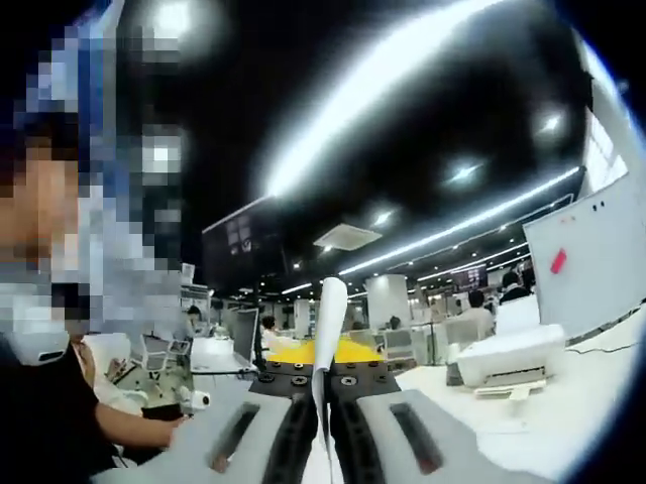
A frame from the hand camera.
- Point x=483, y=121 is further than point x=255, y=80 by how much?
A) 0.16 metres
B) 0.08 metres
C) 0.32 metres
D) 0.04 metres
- C
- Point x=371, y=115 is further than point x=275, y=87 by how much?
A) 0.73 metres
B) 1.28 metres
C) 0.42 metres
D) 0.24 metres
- C
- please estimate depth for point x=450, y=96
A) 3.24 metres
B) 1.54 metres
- B
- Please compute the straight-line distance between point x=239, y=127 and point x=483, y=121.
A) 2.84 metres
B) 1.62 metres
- A
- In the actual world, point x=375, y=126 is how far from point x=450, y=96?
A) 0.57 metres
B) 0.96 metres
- B
